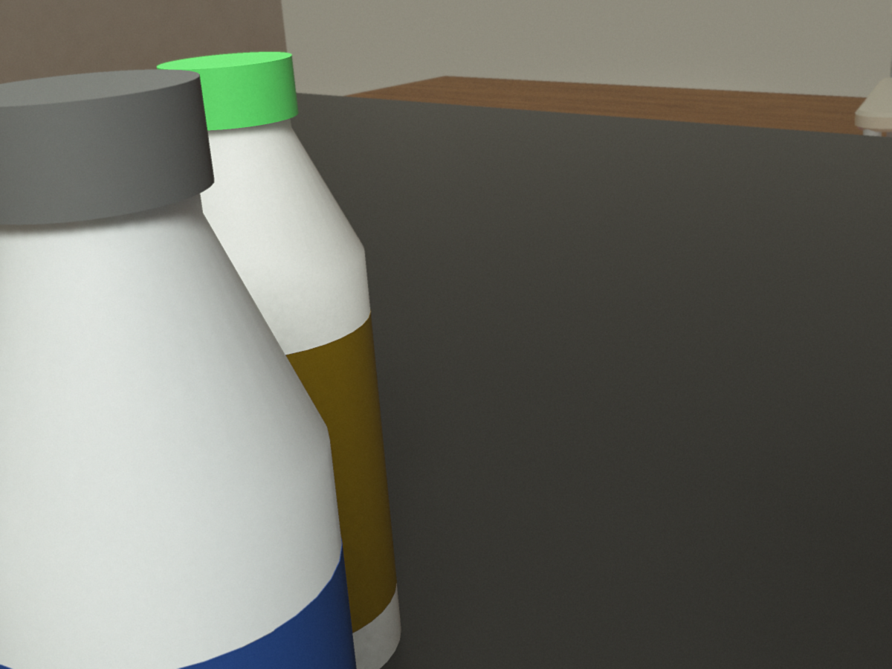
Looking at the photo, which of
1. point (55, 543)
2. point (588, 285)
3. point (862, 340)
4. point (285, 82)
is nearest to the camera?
point (55, 543)

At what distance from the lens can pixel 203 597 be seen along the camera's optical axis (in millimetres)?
132

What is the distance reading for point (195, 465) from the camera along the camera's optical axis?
0.427ft

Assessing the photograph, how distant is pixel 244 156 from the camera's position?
0.803 ft

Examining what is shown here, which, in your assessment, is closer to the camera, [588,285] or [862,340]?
[862,340]

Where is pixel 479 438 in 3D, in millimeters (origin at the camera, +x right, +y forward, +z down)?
(12, 414, 38)

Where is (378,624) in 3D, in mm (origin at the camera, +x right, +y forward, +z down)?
(-17, 285, 74)

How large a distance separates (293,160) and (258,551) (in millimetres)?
134

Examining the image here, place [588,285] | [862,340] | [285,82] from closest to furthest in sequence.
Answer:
[285,82] < [862,340] < [588,285]

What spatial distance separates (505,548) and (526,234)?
0.36 meters

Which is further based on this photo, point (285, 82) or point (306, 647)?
point (285, 82)

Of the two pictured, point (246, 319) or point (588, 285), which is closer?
point (246, 319)

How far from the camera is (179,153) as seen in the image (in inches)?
5.10

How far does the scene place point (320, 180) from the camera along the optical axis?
25.9cm

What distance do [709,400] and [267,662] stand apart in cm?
31.8

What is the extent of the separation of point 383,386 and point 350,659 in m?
0.31

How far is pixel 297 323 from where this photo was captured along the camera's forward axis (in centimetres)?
24.8

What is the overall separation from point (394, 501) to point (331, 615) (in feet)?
0.73

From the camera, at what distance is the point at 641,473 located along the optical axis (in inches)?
14.91

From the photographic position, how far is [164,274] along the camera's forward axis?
0.13m

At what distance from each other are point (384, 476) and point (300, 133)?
84.8 cm

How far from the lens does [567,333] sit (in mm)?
512

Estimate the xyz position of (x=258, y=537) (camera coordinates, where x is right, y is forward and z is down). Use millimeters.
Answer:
(-23, 135, 24)
